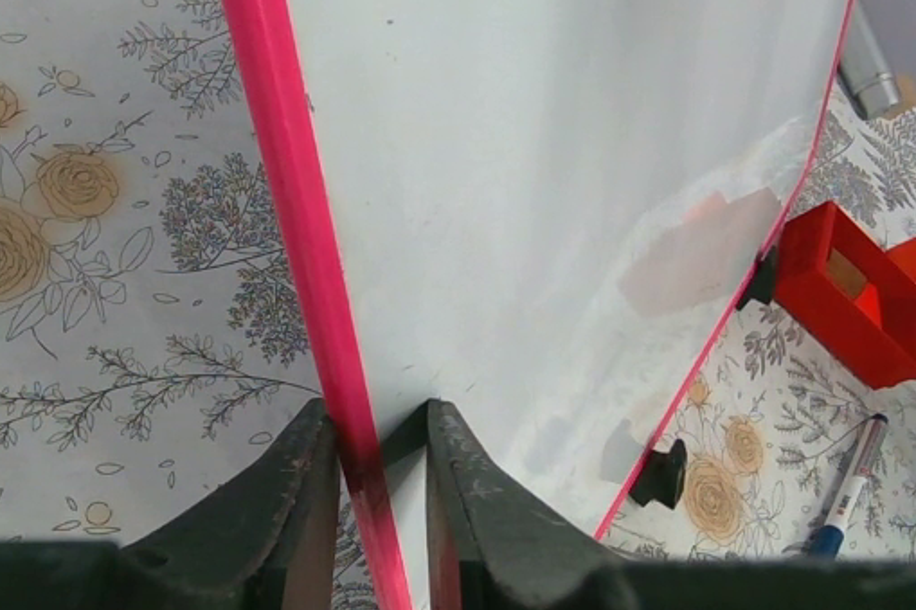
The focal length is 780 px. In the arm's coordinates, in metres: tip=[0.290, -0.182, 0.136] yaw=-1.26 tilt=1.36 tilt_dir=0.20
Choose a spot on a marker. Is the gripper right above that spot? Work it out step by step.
Marker: pixel (871, 438)
Spot straight below the gripper: (379, 418)
Offset right in the image ≈ 0.378 m
Offset up in the image ≈ 0.085 m (measured parallel to the ground, though from here the point appears below the landing spot)
Image right, in the arm's axes = (cos(yaw), sin(yaw)) = (cos(-1.26), sin(-1.26)) = (0.306, -0.952)
Image up, in the arm's axes = (-sin(yaw), cos(yaw)) = (0.952, 0.306)
Move = offset right * image right + offset up * image up = 0.378 * (0.306, -0.952) + 0.085 * (0.952, 0.306) = (0.197, -0.334) m
New position = tip + move = (0.290, -0.182) + (0.197, -0.334) = (0.487, -0.516) m
Distance to move = sqrt(0.197^2 + (-0.334)^2) = 0.388 m
Lined up (within 0.02 m)? 0.388 >= 0.02, so no
